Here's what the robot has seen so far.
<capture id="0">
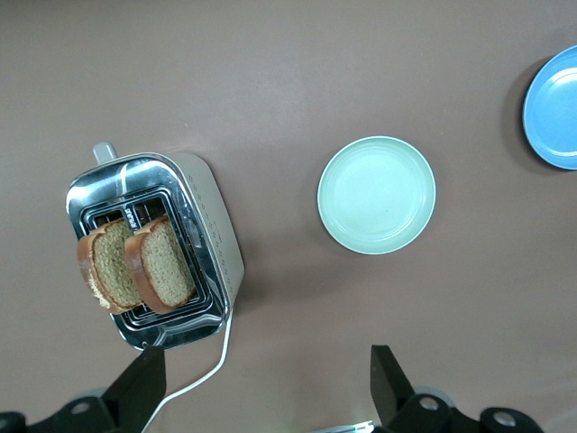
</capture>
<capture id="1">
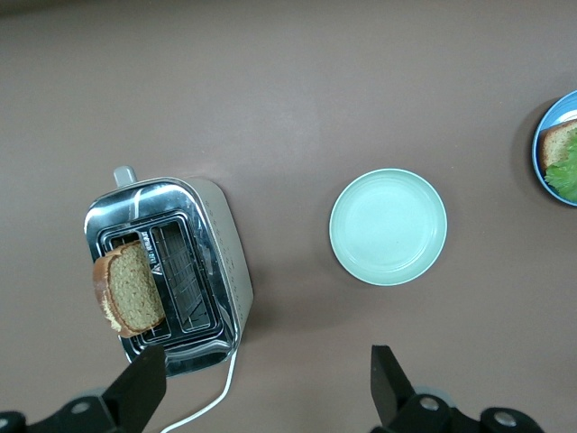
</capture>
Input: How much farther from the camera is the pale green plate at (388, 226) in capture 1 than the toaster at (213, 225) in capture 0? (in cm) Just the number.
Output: 13.0
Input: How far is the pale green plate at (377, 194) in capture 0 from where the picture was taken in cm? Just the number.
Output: 59.8
